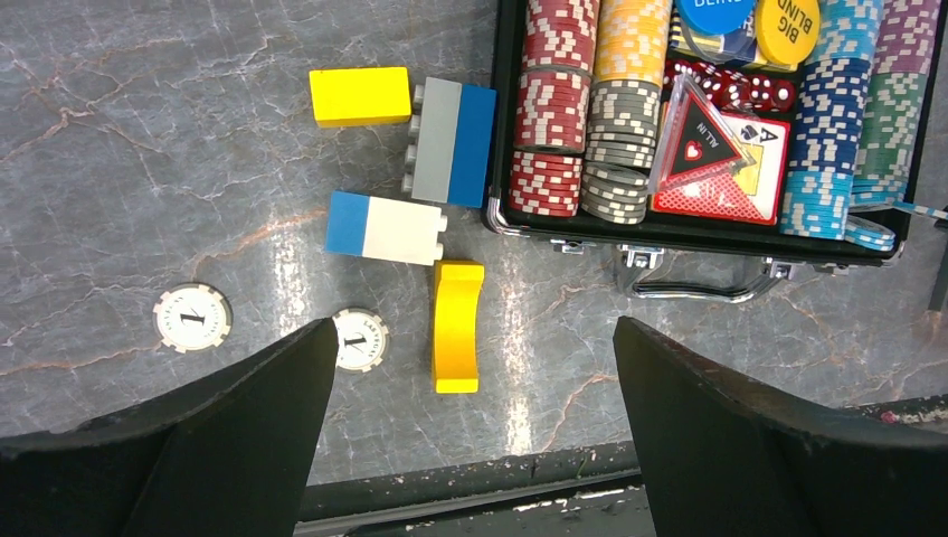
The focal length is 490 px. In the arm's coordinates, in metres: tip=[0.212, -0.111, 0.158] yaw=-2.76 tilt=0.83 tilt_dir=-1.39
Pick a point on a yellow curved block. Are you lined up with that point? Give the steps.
Yellow curved block: at (458, 274)
Going straight down, the gripper lands at: (424, 282)
Error right in the picture ≈ 0.017 m
Error up in the picture ≈ 0.006 m
Picture right, in the arm's axes = (cos(yaw), sin(yaw)) = (cos(-2.76), sin(-2.76)) = (-0.928, -0.372)
Picture up, in the arm's axes = (-sin(yaw), cos(yaw)) = (0.372, -0.928)
Move = error right × picture right + error up × picture up = 0.017 × (-0.928, -0.372) + 0.006 × (0.372, -0.928) = (-0.014, -0.012) m
Target = tip + move = (0.212, -0.111) + (-0.014, -0.012) = (0.198, -0.123) m
Distance to move = √((-0.014)² + (-0.012)²) = 0.018 m
Lined up (within 0.02 m)? 0.018 < 0.02, so yes
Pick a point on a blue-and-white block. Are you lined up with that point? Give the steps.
Blue-and-white block: at (380, 228)
Going straight down, the gripper lands at: (424, 282)
Error right in the picture ≈ -0.026 m
Error up in the picture ≈ 0.032 m
Picture right, in the arm's axes = (cos(yaw), sin(yaw)) = (cos(-2.76), sin(-2.76)) = (-0.928, -0.372)
Picture up, in the arm's axes = (-sin(yaw), cos(yaw)) = (0.372, -0.928)
Move = error right × picture right + error up × picture up = -0.026 × (-0.928, -0.372) + 0.032 × (0.372, -0.928) = (0.036, -0.020) m
Target = tip + move = (0.212, -0.111) + (0.036, -0.020) = (0.248, -0.131) m
Distance to move = √(0.036² + (-0.020)²) = 0.041 m
Lined up (within 0.02 m)? 0.041 ≥ 0.02, so no
